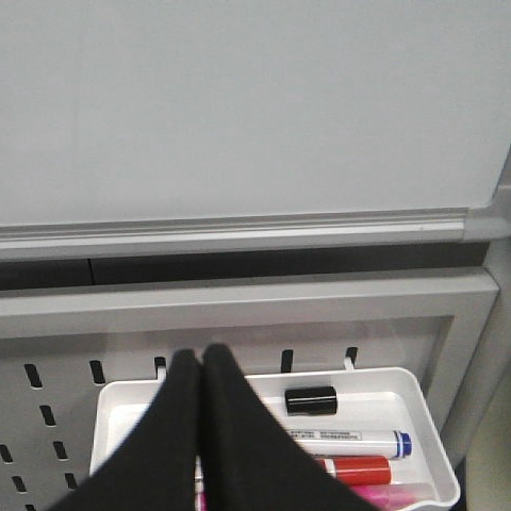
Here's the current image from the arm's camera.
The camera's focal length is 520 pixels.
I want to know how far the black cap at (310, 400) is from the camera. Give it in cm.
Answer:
32.8 cm
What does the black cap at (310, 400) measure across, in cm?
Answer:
1.8 cm
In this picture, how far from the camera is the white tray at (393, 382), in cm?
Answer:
33.4 cm
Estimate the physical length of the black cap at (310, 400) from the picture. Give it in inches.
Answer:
1.2 in
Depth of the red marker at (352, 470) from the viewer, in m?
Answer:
0.294 m
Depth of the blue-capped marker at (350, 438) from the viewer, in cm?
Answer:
31.0 cm
